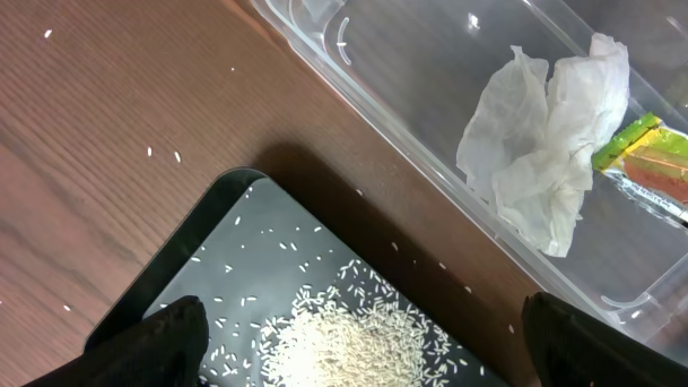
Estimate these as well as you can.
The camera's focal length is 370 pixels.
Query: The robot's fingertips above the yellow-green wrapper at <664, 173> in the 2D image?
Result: no
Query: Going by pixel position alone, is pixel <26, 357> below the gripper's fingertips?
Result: yes
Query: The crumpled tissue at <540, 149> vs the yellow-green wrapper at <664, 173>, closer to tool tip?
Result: crumpled tissue
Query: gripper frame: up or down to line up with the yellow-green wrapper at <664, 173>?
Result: down
